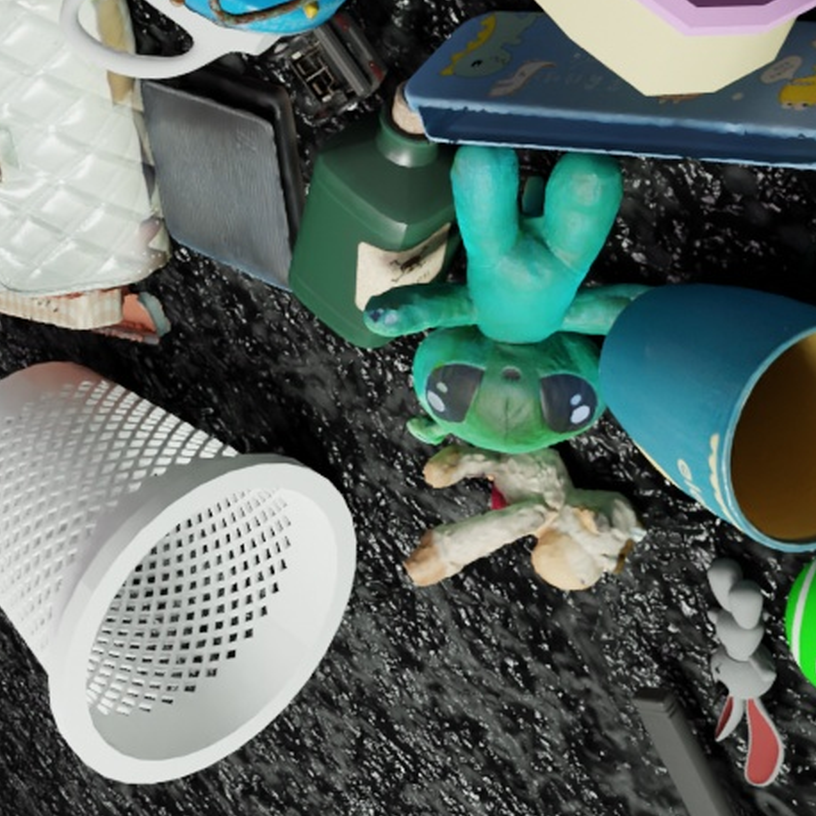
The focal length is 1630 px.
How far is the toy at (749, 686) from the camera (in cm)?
74.9
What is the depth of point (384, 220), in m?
0.684
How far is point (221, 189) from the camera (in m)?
0.808
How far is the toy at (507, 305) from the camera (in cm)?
69.6
